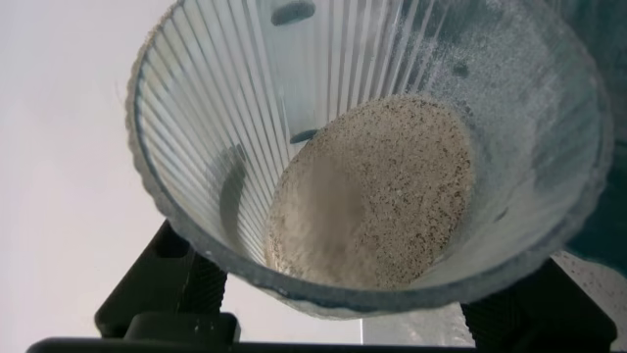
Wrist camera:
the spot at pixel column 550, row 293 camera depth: 71 mm
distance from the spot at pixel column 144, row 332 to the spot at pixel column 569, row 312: 87 mm
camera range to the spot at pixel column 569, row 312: 67 mm
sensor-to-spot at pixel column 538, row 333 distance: 66 mm
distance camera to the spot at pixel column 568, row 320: 66 mm
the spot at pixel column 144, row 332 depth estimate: 59 mm
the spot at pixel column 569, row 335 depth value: 64 mm
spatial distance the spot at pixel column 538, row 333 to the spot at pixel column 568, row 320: 7 mm
